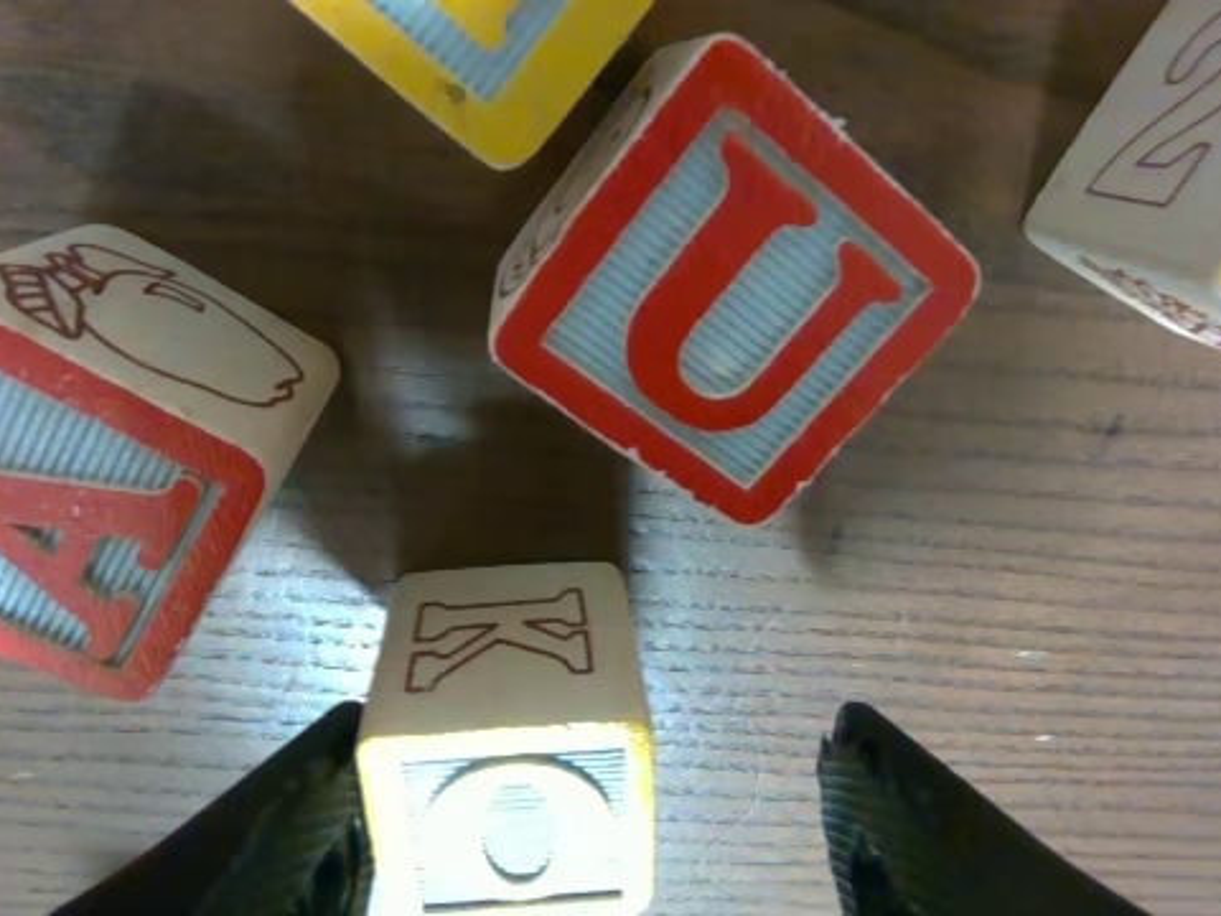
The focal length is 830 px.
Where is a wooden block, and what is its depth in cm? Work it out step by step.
Position in the image: (504, 759)
Edge pixels: (362, 739), (652, 739)
Span in the image = 652 - 362 = 290 px
Actual span ≈ 2.9 cm
Depth = focal length × actual span / span in the image = 830 × 2.9 / 290 = 8.3 cm
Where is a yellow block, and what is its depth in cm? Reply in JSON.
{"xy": [494, 62], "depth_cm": 5.7}
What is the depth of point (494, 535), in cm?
10.6
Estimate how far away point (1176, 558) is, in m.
0.116
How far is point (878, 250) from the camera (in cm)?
6.5
